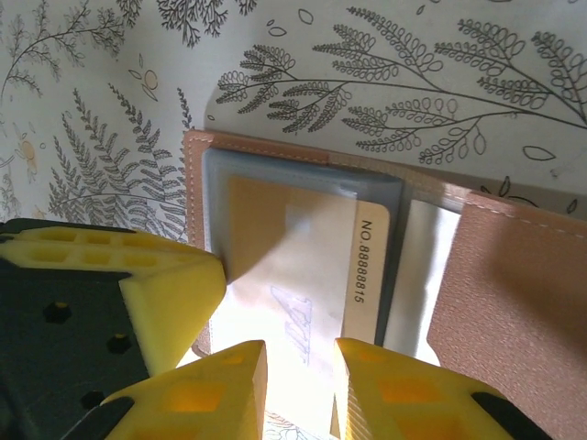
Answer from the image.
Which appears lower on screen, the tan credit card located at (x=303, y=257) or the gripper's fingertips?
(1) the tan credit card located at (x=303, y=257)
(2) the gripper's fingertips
2

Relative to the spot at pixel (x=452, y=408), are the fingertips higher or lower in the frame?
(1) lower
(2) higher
2

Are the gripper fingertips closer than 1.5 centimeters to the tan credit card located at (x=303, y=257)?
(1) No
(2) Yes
1

